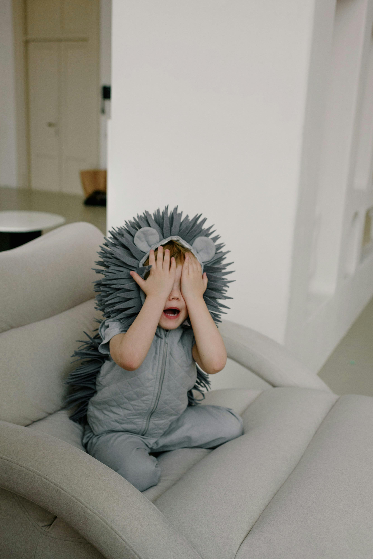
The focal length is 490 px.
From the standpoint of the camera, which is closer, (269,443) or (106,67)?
(269,443)

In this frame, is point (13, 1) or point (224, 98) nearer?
point (224, 98)

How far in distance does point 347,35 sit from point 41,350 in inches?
73.2

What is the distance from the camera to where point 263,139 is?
1630mm

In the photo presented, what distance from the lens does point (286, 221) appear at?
5.43 ft

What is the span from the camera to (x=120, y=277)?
3.58ft

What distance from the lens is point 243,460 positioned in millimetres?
1042

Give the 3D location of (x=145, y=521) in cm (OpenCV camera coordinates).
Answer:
(-6, 37, 74)

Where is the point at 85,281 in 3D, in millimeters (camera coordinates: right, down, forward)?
(-286, 6, 1368)

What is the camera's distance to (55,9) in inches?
281

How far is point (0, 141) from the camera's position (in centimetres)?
807

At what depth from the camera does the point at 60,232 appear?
1444mm

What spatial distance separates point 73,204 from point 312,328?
5.20 meters

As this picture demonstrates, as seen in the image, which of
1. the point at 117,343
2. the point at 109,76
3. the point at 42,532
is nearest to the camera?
the point at 42,532

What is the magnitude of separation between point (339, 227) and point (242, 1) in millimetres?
1179

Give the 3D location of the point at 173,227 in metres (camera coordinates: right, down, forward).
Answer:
(-0.03, -0.12, 1.12)

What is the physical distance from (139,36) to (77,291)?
100cm

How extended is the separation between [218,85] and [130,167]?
0.45 metres

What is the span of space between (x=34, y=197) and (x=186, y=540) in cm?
697

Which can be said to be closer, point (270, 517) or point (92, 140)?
point (270, 517)

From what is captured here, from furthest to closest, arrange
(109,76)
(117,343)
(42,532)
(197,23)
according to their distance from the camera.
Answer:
(109,76), (197,23), (117,343), (42,532)

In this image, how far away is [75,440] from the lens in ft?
3.75

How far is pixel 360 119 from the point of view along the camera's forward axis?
93.4 inches
